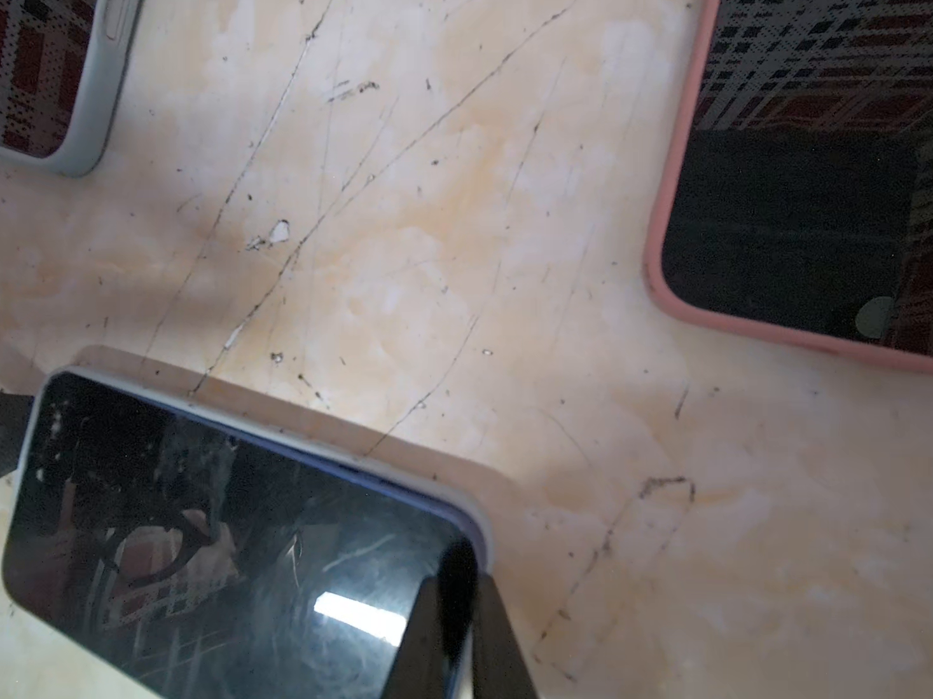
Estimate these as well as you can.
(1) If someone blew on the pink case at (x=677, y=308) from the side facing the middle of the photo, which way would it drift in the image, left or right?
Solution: Right
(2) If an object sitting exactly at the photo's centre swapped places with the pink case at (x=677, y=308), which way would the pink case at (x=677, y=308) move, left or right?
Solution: Left
